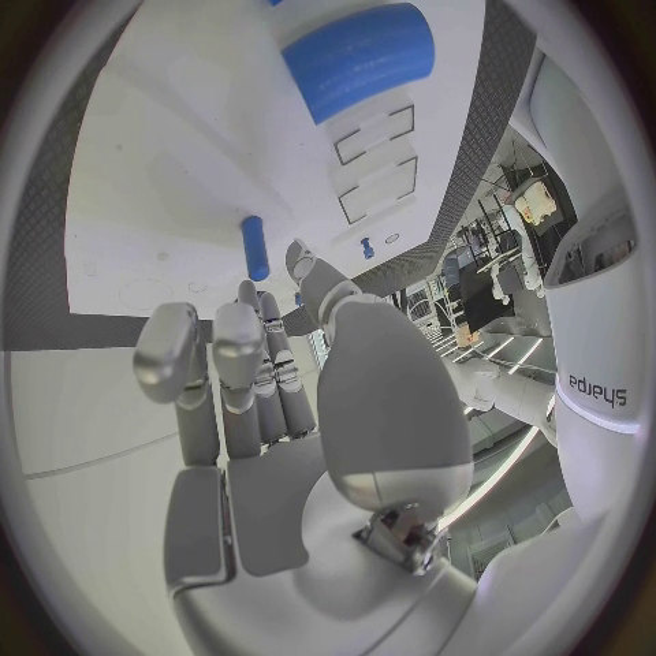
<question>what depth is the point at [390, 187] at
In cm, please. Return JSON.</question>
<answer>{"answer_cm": 13}</answer>
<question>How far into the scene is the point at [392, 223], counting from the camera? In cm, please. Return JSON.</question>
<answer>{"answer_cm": 21}</answer>
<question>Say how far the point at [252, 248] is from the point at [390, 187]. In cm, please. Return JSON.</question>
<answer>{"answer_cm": 12}</answer>
